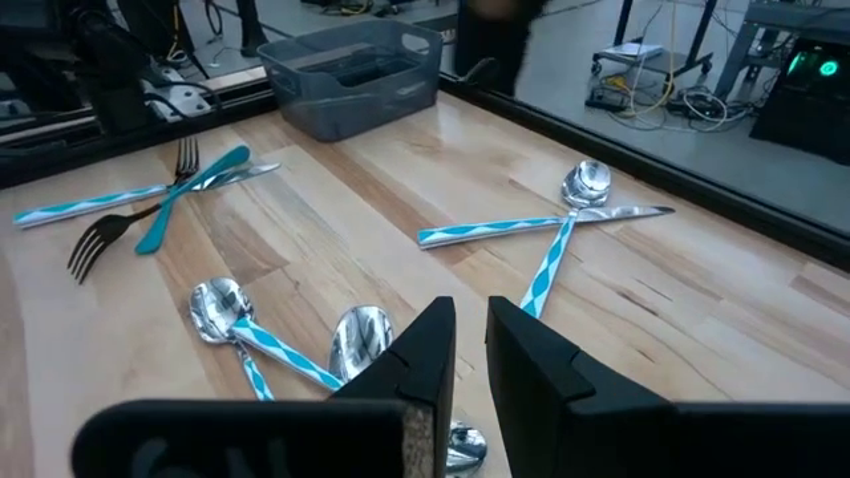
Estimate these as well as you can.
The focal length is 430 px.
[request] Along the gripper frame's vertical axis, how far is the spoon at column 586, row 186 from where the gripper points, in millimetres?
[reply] The gripper's vertical error to the spoon at column 586, row 186, expressed in its own frame, is 35 mm down.
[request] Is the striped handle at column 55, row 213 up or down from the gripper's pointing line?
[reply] Shift down.
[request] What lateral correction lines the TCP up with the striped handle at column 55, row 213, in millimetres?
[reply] That's 353 mm left.
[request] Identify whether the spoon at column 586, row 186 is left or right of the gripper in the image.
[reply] Right.
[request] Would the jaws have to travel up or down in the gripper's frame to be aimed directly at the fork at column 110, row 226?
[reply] In the end effector's frame, the vertical direction toward the fork at column 110, row 226 is down.
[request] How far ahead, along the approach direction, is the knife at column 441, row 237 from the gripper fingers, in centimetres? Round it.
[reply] About 23 cm along the axis.
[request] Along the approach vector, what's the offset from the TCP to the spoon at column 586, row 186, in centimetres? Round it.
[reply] Roughly 28 cm ahead of the tips.
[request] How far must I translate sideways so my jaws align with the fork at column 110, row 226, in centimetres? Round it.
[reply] It comes to 28 cm left.
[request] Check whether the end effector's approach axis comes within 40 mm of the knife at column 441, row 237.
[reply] no
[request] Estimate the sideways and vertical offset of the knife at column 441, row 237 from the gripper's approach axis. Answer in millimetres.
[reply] The gripper should go 3 mm left and 63 mm down.
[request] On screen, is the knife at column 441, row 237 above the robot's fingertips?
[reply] Yes.
